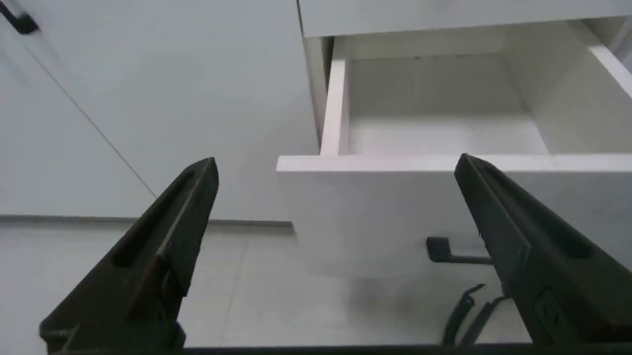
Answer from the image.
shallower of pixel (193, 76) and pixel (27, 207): pixel (193, 76)
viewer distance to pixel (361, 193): 10.4 in
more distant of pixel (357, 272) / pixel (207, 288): pixel (207, 288)
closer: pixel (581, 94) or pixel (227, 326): pixel (581, 94)
